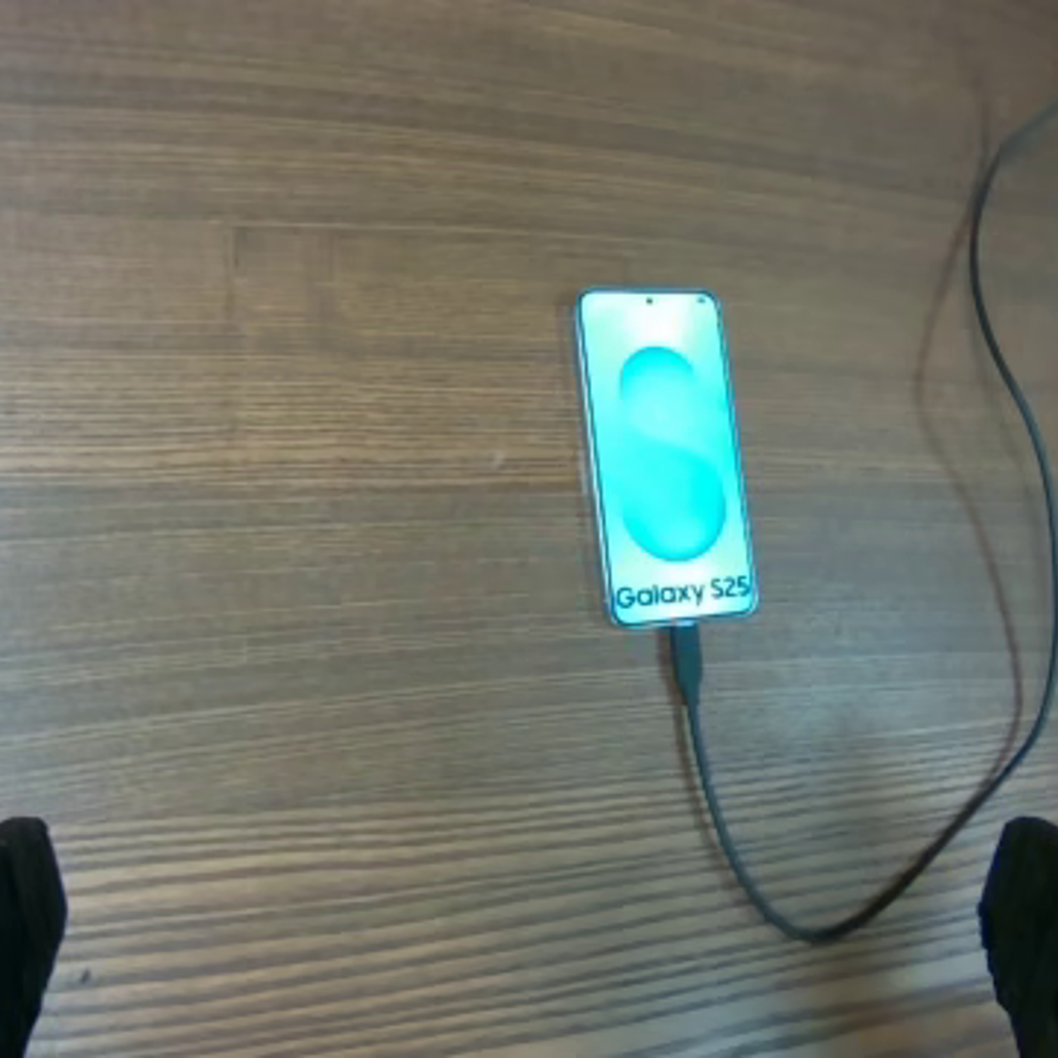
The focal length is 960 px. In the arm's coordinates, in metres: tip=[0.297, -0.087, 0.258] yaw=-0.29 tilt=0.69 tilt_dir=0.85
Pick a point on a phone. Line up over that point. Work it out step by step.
Phone: pixel (656, 371)
Spot straight below the gripper: (281, 730)
Offset right in the picture ≈ 0.150 m
Offset up in the picture ≈ 0.153 m
Picture right, in the arm's axes = (cos(yaw), sin(yaw)) = (cos(-0.29), sin(-0.29)) = (0.958, -0.286)
Picture up, in the arm's axes = (-sin(yaw), cos(yaw)) = (0.286, 0.958)
Move = offset right · picture right + offset up · picture up = 0.150 · (0.958, -0.286) + 0.153 · (0.286, 0.958) = (0.187, 0.104) m
New position = tip + move = (0.297, -0.087) + (0.187, 0.104) = (0.484, 0.017) m
Length of the move = √(0.187² + 0.104²) = 0.214 m
Already lined up (within 0.02 m)? 0.214 ≥ 0.02, so no
